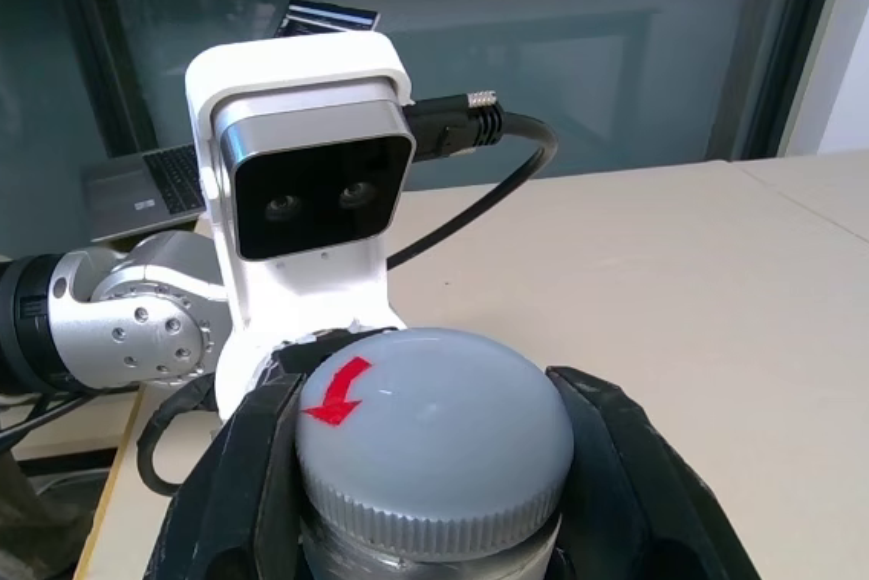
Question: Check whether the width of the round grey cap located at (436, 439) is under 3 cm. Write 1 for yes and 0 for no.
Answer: 0

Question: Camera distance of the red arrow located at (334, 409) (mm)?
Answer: Estimated at 114 mm.

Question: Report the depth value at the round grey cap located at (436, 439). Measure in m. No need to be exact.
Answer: That's 0.11 m.

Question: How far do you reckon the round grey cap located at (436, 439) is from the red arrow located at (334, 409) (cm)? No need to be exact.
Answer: Around 2 cm, point to point.

